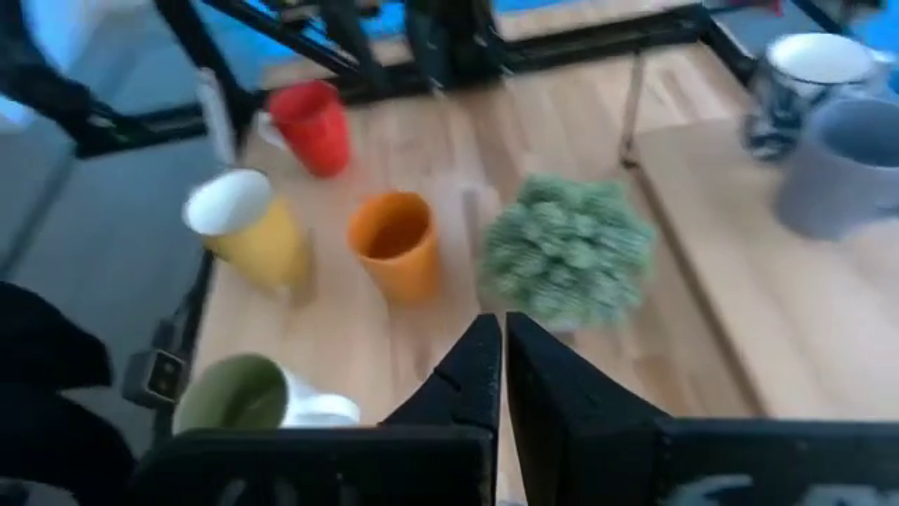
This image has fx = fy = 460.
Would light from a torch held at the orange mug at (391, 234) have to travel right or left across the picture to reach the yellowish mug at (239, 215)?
left
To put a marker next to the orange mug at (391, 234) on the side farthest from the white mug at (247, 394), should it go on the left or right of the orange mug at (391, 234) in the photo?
right
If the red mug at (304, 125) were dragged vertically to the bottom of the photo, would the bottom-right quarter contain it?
no
